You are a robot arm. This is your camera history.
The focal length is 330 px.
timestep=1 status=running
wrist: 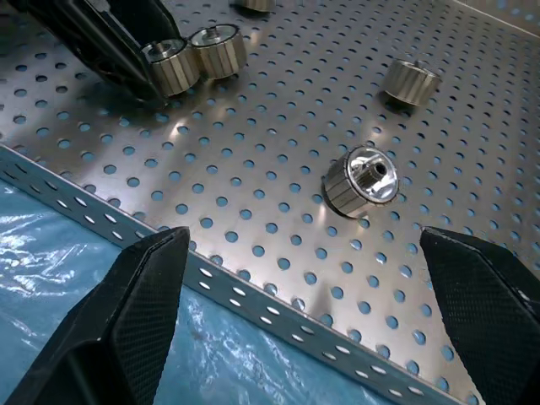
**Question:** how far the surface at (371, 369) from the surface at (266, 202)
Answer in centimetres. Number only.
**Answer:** 9.9

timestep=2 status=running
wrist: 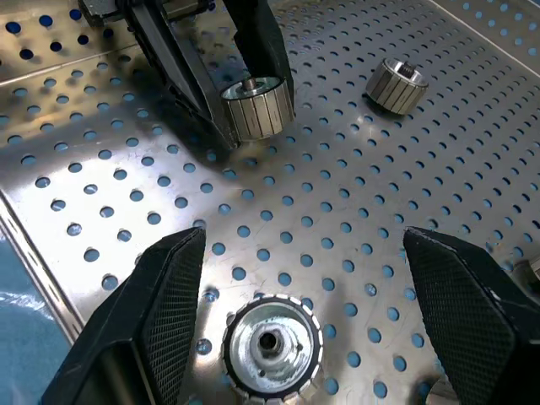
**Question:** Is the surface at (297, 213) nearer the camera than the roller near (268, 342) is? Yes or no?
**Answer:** no

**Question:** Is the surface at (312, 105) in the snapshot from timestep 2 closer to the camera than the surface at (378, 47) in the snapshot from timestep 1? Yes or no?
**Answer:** yes

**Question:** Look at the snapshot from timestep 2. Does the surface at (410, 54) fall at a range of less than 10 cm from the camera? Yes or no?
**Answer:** no

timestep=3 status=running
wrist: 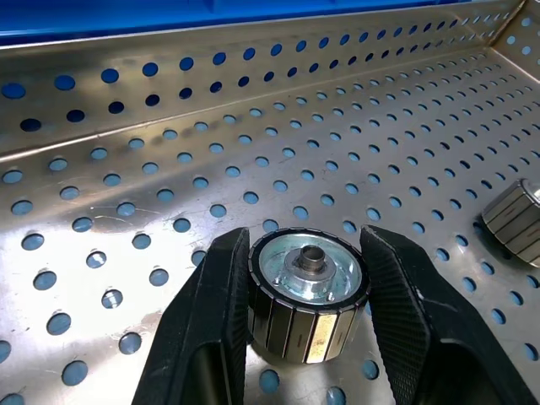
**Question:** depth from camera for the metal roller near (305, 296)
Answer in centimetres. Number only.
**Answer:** 8.5

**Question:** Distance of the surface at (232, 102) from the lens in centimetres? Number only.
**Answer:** 16.7

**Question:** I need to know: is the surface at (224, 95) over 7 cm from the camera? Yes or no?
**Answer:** yes

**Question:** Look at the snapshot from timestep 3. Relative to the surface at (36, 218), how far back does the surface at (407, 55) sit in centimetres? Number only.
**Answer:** 11.4

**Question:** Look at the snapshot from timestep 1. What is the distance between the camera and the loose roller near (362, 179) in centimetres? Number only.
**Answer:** 17.1

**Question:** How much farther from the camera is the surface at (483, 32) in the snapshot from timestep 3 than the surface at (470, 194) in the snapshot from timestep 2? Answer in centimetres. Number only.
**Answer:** 6.0

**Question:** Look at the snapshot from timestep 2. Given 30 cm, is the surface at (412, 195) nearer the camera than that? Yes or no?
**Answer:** yes

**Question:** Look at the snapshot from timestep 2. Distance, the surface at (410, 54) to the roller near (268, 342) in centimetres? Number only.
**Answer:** 25.7

